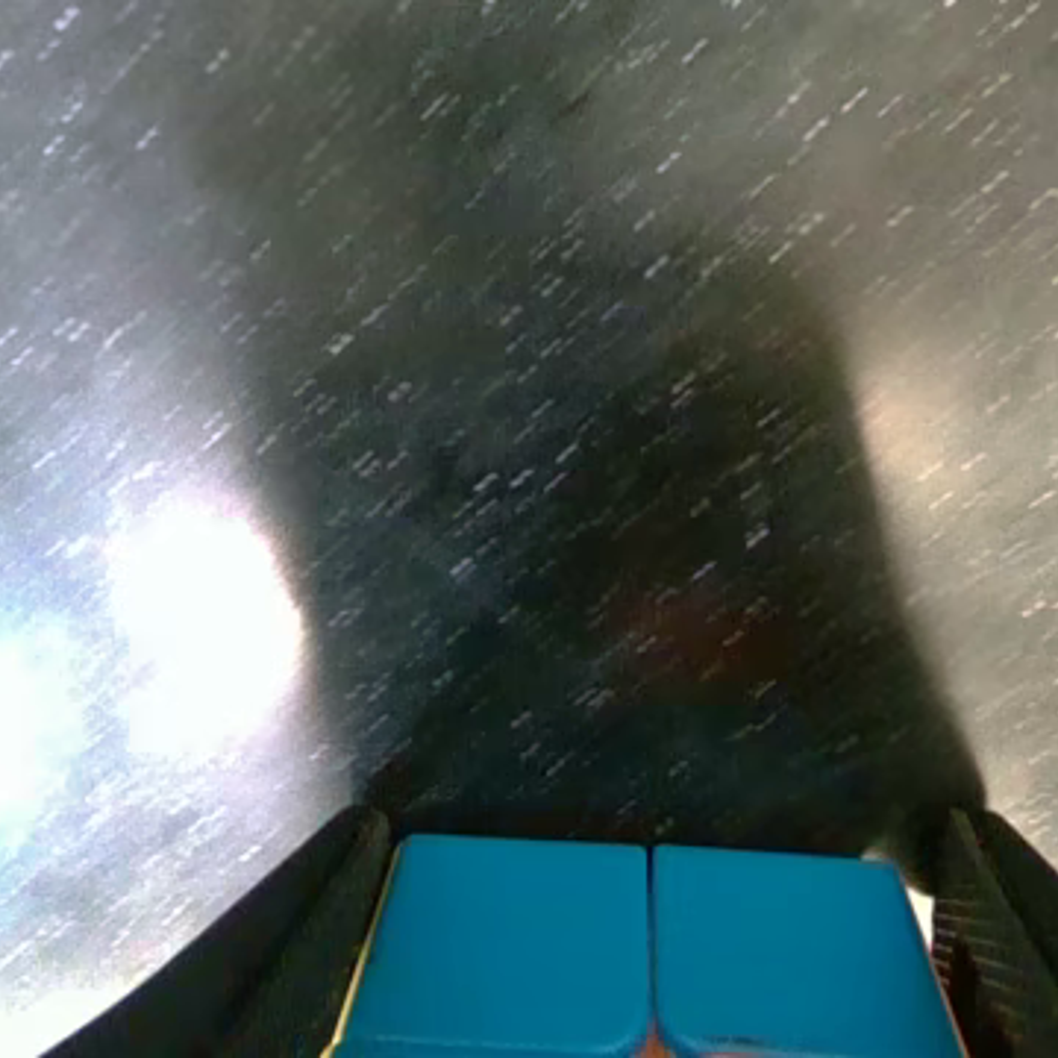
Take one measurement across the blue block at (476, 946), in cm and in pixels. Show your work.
Physical size ≈ 2.3 cm
Opposite edges: (371, 946), (648, 946)
Size in pixels = 648 − 371 = 277 px
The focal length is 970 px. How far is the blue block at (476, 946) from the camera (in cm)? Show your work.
Distance = focal length × physical size ÷ size in pixels = 970 × 2.3 ÷ 277 = 8.1 cm
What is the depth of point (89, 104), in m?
0.073
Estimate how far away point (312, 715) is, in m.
0.095
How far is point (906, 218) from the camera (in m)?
0.078
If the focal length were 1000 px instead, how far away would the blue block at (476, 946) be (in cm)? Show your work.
Distance = focal length × physical size ÷ size in pixels = 1000 × 2.3 ÷ 277 = 8.3 cm
